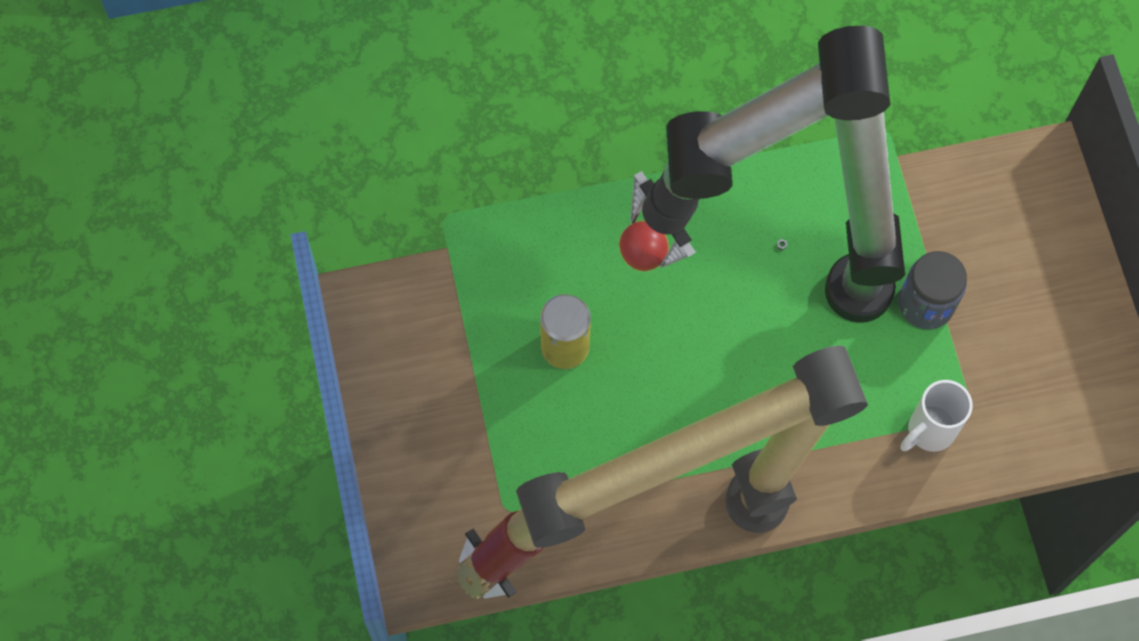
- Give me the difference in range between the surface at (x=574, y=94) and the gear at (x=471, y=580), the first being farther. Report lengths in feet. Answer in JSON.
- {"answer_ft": 4.0}
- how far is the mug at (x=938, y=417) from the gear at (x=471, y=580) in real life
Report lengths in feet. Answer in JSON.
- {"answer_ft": 2.2}
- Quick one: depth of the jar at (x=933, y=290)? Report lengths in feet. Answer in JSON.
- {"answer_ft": 8.8}
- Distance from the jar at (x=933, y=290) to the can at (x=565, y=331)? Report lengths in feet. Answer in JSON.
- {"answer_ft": 1.6}
